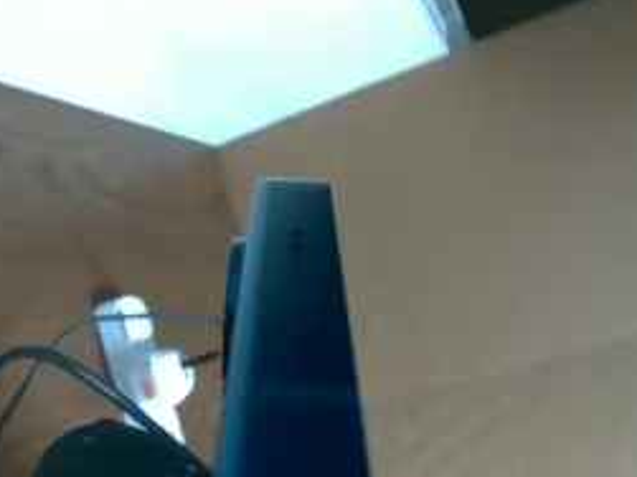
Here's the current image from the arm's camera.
- Looking at this photo, what's the depth of the surface at (559, 419), in meters?
- The camera is 1.036 m from the surface at (559, 419).
- Looking at this photo, what's the depth of the surface at (224, 135), in meters?
- The camera is 1.147 m from the surface at (224, 135).
- Looking at this photo, what's the depth of the surface at (473, 404), in meters?
- The camera is 1.073 m from the surface at (473, 404).
- Looking at this photo, what's the depth of the surface at (628, 176), in meters?
- The camera is 1.006 m from the surface at (628, 176).
